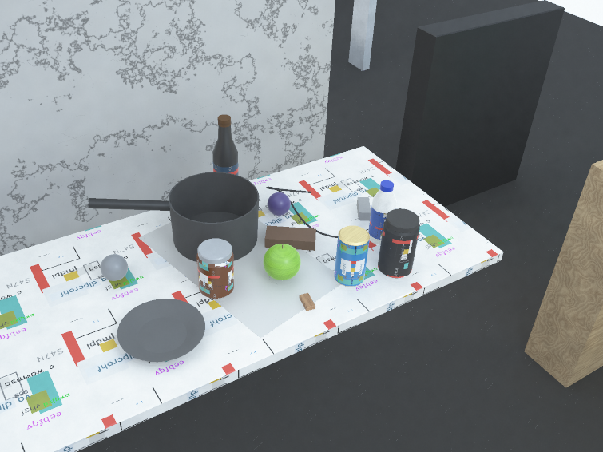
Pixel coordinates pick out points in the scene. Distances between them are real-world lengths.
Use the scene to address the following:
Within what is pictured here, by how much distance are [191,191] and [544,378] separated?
1.61 metres

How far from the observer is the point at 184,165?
1.87 metres

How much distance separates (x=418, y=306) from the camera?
9.059ft

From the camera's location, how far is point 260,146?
1982mm

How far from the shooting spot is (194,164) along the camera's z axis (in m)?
1.88

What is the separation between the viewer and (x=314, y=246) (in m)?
1.52

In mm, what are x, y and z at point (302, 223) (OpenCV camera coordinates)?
(2, -7, 1613)

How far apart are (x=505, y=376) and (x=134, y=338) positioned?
64.82 inches

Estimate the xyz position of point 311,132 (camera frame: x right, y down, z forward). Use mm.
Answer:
(30, -287, 2064)

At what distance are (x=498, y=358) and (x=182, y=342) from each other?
1.62 m

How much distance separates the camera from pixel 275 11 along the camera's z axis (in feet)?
5.77

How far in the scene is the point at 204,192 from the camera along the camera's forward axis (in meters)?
1.59

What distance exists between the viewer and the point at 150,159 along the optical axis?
1.80 meters

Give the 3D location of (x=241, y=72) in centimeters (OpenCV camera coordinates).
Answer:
(-16.2, -41.5, 180.4)

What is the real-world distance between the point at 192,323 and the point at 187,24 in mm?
763

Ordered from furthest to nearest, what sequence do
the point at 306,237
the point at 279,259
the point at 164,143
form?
1. the point at 164,143
2. the point at 306,237
3. the point at 279,259

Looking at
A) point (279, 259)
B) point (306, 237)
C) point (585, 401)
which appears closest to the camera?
point (279, 259)

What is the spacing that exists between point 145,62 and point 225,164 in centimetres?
33.1

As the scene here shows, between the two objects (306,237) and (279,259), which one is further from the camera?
(306,237)

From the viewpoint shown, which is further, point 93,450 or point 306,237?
point 93,450

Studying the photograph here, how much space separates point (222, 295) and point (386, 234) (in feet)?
1.20

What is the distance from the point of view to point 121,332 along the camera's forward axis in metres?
1.28
